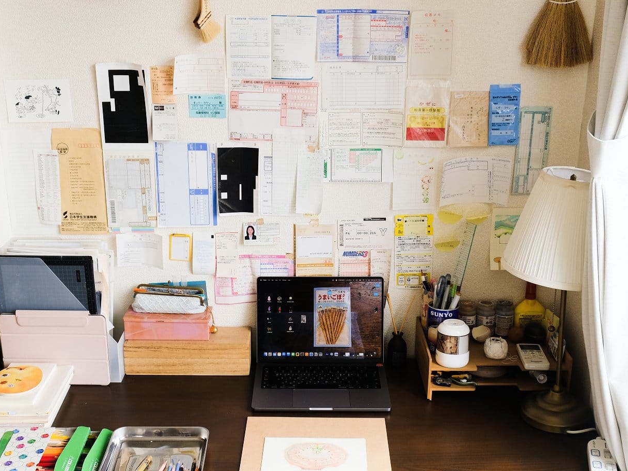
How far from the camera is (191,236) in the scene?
6.50ft

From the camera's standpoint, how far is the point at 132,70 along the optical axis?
1.84 metres

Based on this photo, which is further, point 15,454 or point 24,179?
point 24,179

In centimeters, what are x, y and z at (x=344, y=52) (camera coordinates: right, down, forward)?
(8, -50, 185)

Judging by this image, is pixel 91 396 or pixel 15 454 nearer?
pixel 15 454

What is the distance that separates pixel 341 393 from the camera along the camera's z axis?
1854 millimetres

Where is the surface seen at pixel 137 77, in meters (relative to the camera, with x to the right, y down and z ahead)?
(-0.48, -0.43, 1.85)

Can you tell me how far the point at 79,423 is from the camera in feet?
5.65

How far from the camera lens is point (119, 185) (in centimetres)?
193

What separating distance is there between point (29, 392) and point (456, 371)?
1113 millimetres

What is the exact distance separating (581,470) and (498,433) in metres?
0.21

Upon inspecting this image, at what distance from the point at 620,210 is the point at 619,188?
0.16 ft

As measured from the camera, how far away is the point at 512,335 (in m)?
1.99

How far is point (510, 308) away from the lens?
200cm

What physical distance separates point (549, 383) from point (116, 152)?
1.35m

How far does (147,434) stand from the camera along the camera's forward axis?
5.54 feet

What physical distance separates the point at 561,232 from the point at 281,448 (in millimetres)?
830

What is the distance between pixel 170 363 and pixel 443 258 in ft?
2.80

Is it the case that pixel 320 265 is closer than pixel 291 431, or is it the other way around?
pixel 291 431

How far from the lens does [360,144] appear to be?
192 cm

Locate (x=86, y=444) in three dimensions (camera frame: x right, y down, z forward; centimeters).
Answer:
(-55, 50, 162)
